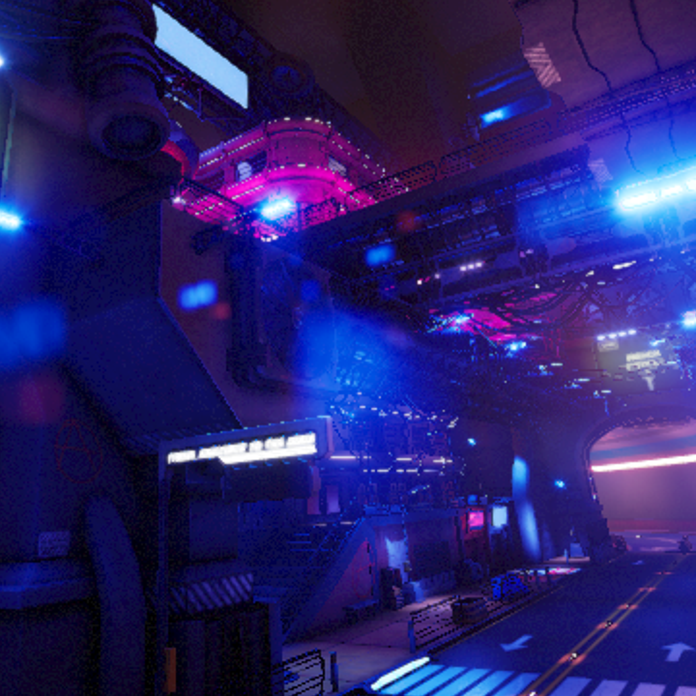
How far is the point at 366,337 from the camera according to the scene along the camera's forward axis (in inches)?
1057

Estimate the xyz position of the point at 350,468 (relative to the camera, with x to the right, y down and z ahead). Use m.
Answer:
(-0.01, 8.32, 46.01)

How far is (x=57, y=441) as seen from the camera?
17682 mm

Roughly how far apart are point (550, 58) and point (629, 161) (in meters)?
5.19

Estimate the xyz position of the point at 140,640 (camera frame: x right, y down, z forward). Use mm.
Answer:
(-5597, 7626, 17129)

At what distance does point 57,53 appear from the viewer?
1934cm

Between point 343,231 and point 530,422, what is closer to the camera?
point 343,231

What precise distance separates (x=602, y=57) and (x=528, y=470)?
49273 millimetres

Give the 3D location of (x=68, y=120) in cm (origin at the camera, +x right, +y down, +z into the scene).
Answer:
(-936, -763, 1922)

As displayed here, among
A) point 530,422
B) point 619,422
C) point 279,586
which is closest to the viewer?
point 279,586

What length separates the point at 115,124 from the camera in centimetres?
1864

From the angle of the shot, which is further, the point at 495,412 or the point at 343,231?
the point at 495,412

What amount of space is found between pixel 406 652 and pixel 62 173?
21.6 meters

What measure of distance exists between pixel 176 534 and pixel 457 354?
18749 millimetres

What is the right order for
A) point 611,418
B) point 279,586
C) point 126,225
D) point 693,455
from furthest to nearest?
point 693,455 > point 611,418 > point 279,586 > point 126,225

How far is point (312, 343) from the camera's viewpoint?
19638 millimetres

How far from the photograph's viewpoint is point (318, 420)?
1402 centimetres

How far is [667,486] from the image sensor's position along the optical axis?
273ft

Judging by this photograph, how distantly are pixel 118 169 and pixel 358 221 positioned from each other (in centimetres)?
1263

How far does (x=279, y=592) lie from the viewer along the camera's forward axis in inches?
1288

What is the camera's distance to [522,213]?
2829cm

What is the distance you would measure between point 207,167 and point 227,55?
34.5 ft

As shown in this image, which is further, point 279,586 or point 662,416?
point 662,416
